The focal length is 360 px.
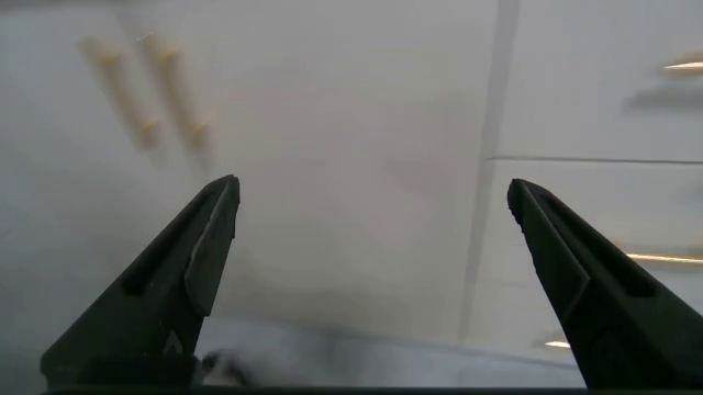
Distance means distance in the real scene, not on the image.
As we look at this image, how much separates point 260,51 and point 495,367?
2.260 feet

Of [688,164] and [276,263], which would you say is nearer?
[688,164]

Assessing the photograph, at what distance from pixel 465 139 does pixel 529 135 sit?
65 millimetres

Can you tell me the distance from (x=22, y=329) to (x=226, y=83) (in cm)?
69.6

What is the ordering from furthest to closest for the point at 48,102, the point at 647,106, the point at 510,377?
the point at 510,377, the point at 48,102, the point at 647,106

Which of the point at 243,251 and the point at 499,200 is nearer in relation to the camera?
the point at 499,200

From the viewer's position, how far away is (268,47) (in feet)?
1.202

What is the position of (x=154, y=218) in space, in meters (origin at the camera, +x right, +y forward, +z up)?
(-0.344, 0.624, -0.038)

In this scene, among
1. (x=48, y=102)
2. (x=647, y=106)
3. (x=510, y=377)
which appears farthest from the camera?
(x=510, y=377)

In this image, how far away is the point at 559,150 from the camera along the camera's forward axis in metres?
0.376

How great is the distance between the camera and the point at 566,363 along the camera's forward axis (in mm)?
674

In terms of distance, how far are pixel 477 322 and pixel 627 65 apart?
0.470 meters

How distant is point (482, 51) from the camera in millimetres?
326

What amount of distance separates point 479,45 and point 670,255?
1.188 ft

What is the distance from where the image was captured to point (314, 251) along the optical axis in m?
0.596

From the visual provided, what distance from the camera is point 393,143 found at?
16.36 inches

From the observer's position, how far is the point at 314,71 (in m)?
0.375

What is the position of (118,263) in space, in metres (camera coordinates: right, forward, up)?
(-0.510, 0.780, -0.146)

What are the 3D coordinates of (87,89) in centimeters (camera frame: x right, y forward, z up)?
(-33.6, 45.2, 13.8)

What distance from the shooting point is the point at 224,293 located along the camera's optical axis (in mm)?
783

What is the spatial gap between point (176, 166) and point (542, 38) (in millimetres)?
480

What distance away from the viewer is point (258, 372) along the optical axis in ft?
2.454
